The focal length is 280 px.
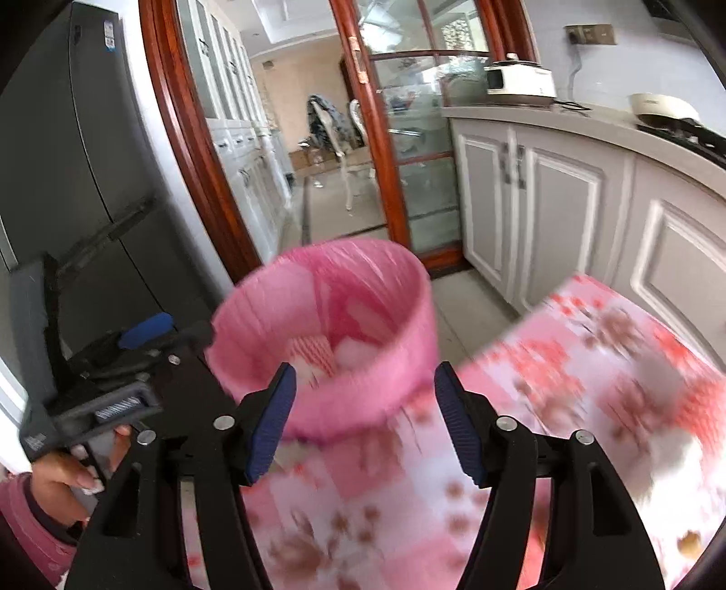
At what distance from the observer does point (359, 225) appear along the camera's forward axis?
2.135m

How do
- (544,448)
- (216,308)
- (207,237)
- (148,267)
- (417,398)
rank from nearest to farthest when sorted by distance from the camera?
(544,448) → (417,398) → (148,267) → (207,237) → (216,308)

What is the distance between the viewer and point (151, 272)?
2.259ft

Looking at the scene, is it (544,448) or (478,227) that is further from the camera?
(478,227)

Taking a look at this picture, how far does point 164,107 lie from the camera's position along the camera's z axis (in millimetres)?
646

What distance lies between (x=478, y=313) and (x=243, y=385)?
3.498 feet

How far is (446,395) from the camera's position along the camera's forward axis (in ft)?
0.330

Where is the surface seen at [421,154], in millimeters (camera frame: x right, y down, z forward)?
(253, -652, 1128)

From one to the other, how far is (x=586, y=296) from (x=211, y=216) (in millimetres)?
1185

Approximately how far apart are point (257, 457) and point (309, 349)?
297 mm

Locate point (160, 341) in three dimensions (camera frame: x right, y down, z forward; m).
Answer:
(-0.128, 0.026, 0.139)

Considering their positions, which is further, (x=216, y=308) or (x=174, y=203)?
(x=216, y=308)

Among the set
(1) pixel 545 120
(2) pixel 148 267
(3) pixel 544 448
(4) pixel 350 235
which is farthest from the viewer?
(4) pixel 350 235

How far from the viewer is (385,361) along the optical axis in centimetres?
19.1

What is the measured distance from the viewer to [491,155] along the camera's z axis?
739 mm

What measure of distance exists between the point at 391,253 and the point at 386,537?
285 mm

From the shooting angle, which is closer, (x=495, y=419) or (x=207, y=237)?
(x=495, y=419)

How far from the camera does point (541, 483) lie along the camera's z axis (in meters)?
0.145

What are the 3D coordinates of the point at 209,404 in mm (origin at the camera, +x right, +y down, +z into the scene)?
(-533, 358, 803)

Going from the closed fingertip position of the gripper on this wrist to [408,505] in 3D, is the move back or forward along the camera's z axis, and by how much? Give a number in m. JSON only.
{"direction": "forward", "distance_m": 0.035}

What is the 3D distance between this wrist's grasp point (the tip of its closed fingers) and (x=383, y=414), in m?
0.124

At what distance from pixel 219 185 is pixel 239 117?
1.150 m

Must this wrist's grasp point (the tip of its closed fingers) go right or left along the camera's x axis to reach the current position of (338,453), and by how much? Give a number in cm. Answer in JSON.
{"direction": "left", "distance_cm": 2.5}

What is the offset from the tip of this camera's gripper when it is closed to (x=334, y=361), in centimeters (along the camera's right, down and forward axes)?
(-4.5, 5.1, 25.6)

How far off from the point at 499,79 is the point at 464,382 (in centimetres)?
104.9

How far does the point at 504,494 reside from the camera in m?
0.047

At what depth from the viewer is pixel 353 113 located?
2.758 m
